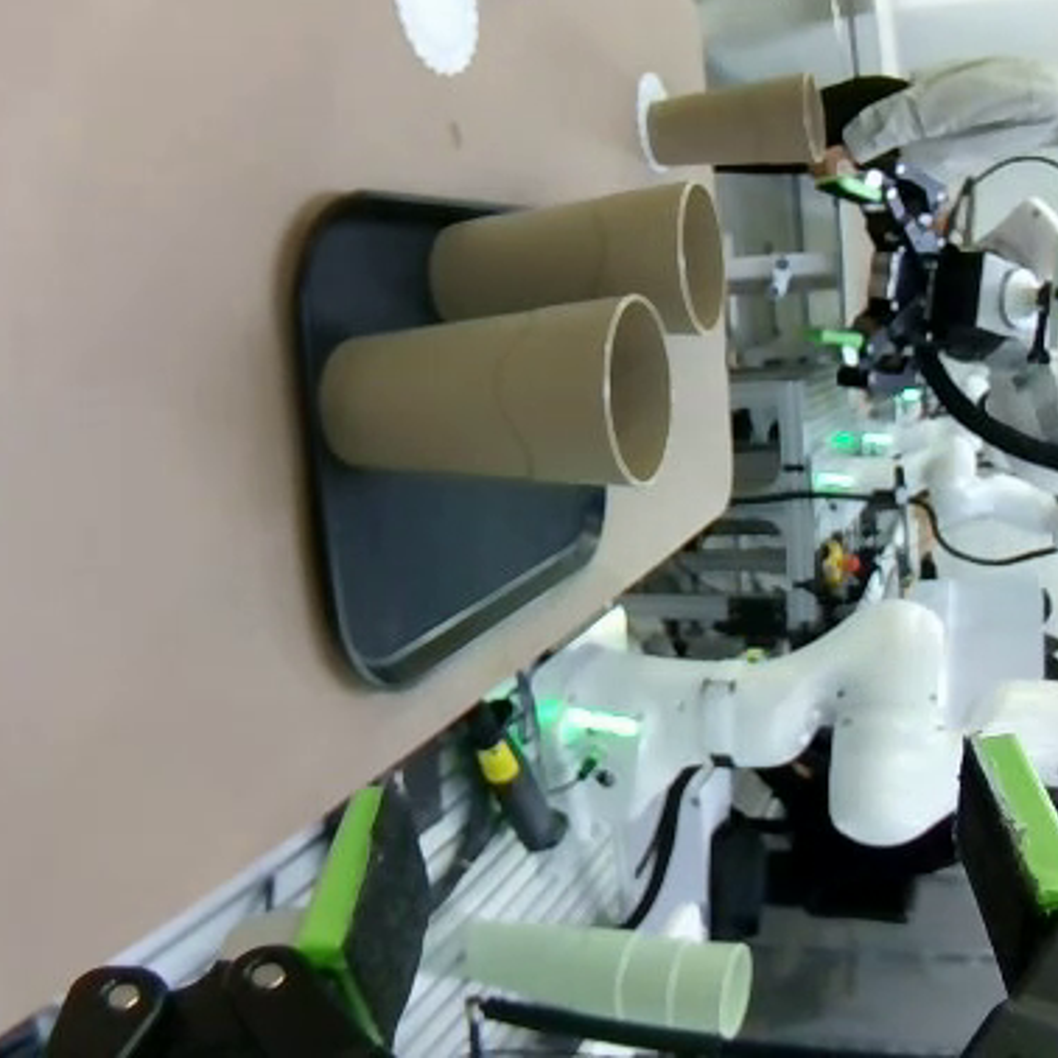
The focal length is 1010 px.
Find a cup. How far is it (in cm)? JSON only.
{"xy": [650, 244], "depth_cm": 51.7}
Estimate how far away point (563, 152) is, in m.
0.763
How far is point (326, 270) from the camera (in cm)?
48.9
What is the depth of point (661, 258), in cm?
51.6
